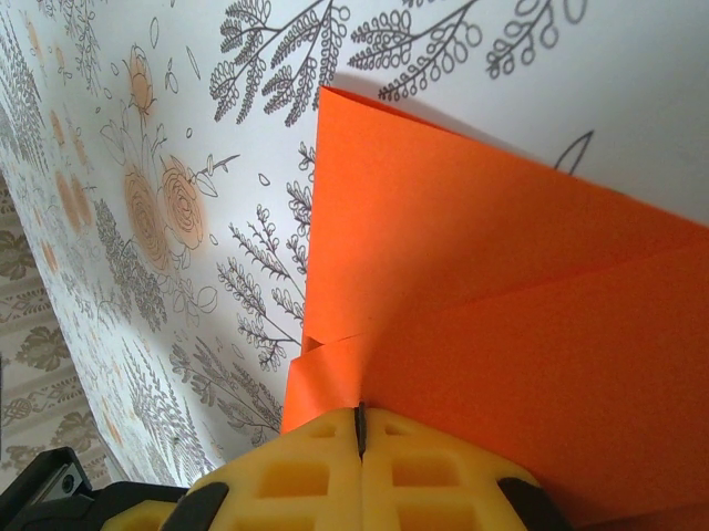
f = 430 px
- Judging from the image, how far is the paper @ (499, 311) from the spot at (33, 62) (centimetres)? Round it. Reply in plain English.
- Estimated: 28 cm.
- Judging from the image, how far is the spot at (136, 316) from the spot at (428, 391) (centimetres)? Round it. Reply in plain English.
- Estimated: 20 cm.
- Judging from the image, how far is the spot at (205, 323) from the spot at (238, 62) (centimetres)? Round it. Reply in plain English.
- Estimated: 9 cm.
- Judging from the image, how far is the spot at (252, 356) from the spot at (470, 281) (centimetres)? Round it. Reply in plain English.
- Estimated: 9 cm.
